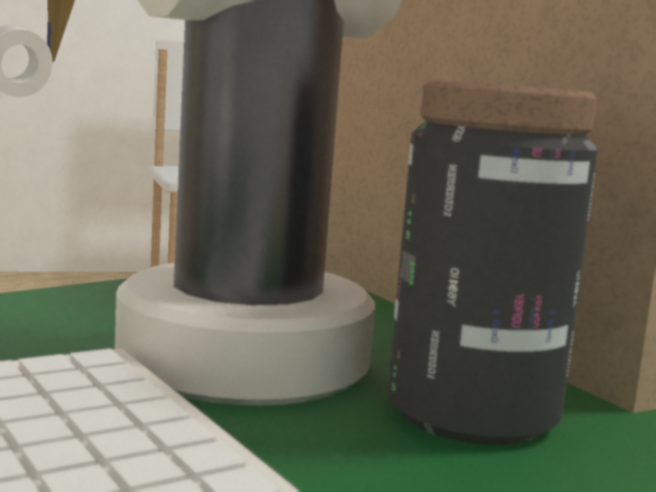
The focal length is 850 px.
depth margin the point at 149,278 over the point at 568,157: 87 millimetres.
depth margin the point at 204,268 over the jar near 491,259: 54 millimetres.
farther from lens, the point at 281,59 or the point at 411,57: The point at 411,57.
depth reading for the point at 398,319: 327 millimetres.
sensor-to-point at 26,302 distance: 452 millimetres.
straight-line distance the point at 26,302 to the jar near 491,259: 268 millimetres.
